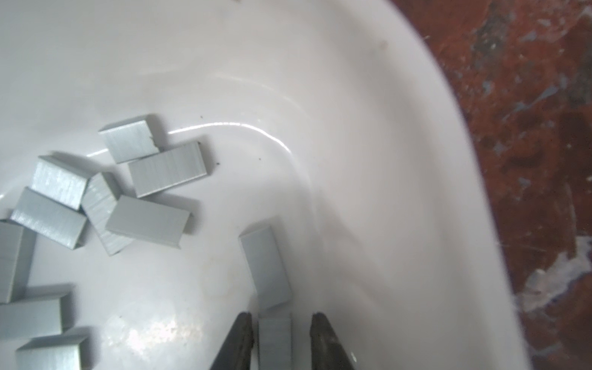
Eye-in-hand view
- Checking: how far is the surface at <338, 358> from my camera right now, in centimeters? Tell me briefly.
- The surface at <338, 358> sits 7.1 cm from the camera.
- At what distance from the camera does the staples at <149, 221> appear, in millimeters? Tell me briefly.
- The distance from the camera to the staples at <149, 221> is 90 mm.
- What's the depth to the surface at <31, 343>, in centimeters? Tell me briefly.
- In this image, the depth of the surface at <31, 343> is roughly 9.1 cm.
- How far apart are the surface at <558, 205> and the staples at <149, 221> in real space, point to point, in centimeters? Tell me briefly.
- The straight-line distance between the surface at <558, 205> and the staples at <149, 221> is 16.1 cm.
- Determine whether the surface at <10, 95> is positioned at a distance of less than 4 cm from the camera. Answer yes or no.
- No
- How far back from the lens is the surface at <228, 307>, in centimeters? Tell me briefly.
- From the viewpoint of this photo, the surface at <228, 307> is 9.7 cm away.
